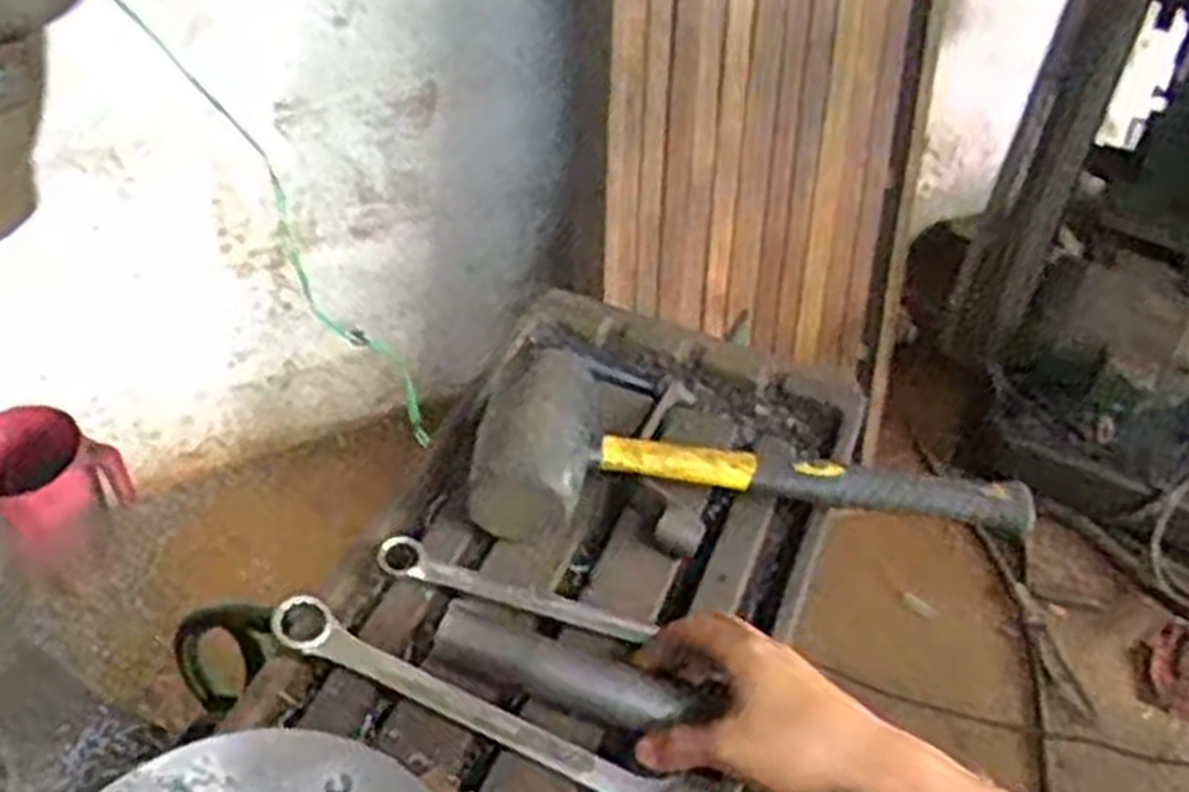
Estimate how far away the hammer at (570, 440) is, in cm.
72.0
